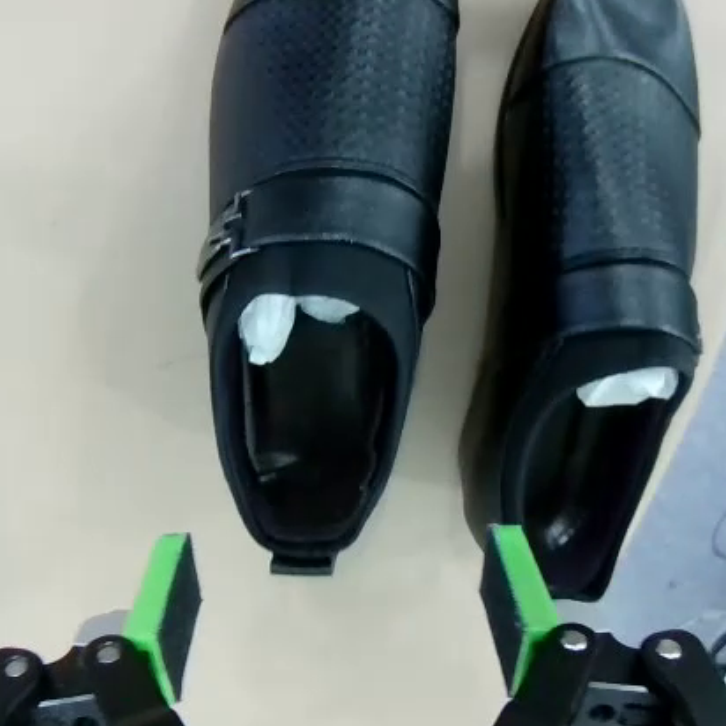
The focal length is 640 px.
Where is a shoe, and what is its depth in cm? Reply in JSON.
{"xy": [337, 55], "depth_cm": 19.2}
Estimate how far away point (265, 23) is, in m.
0.202
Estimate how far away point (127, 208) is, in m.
0.264
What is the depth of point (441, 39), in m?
0.200
